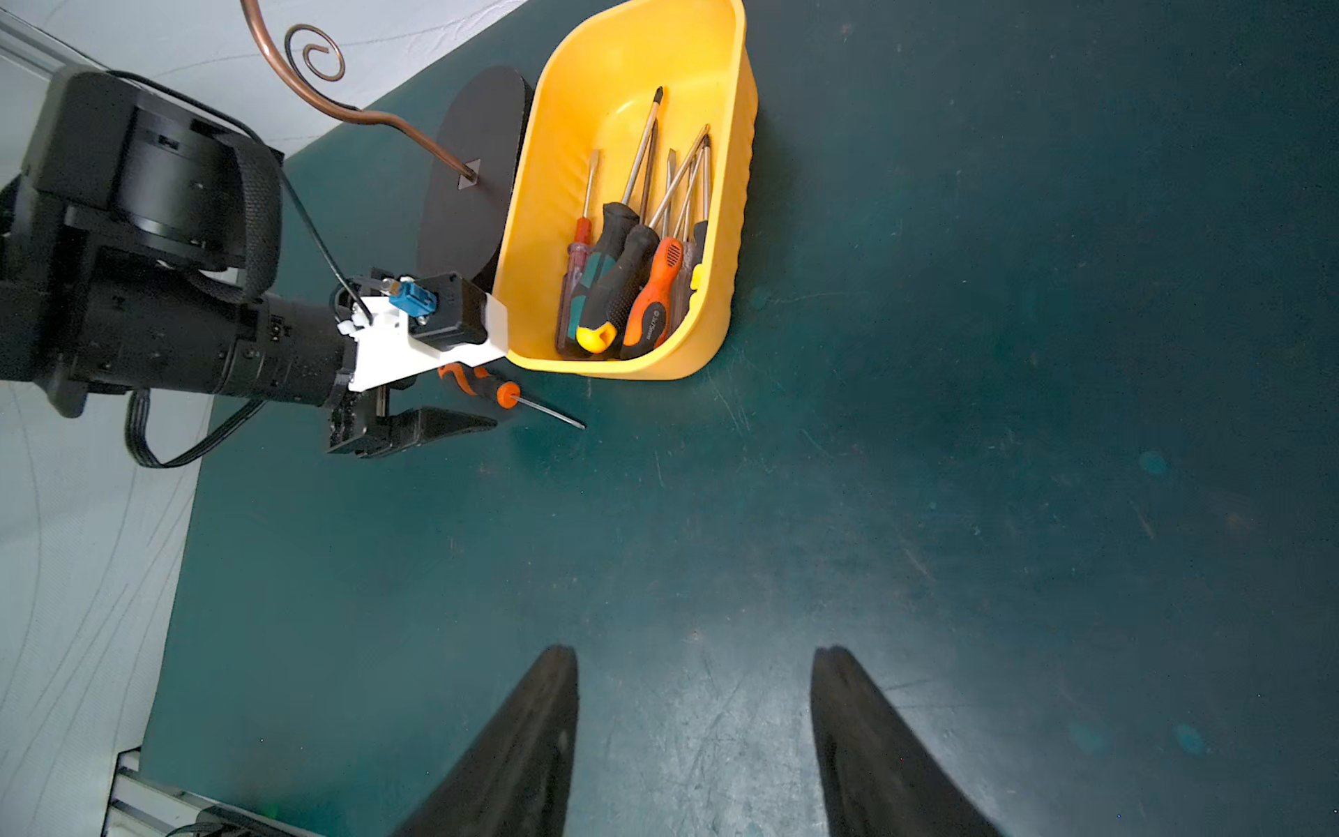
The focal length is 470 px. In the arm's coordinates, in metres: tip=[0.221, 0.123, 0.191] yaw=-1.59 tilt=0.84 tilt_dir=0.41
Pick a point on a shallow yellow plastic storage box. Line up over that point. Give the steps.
Shallow yellow plastic storage box: pixel (644, 44)
Spot straight below the gripper: (820, 604)
Offset right in the picture ≈ -0.094 m
Offset up in the picture ≈ 0.370 m
Picture right, in the arm's axes = (cos(yaw), sin(yaw)) = (cos(-1.59), sin(-1.59)) = (-0.019, -1.000)
Picture up, in the arm's axes = (-sin(yaw), cos(yaw)) = (1.000, -0.019)
Move = offset right × picture right + offset up × picture up = -0.094 × (-0.019, -1.000) + 0.370 × (1.000, -0.019) = (0.372, 0.087) m
Target = tip + move = (0.221, 0.123) + (0.372, 0.087) = (0.593, 0.210) m
Length of the move = √(0.372² + 0.087²) = 0.382 m
Lined up before the move (within 0.02 m)? 0.382 ≥ 0.02, so no
